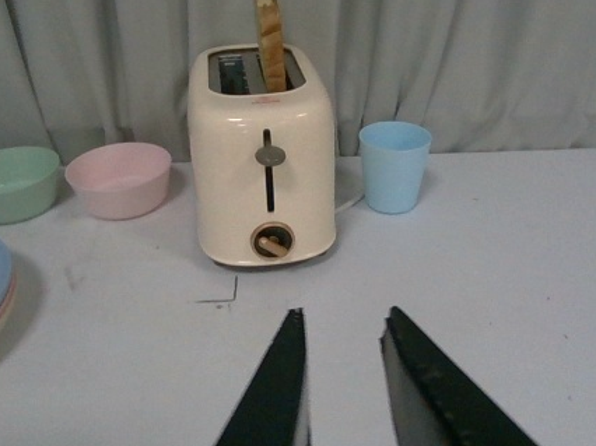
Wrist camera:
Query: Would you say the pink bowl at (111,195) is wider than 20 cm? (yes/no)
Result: No.
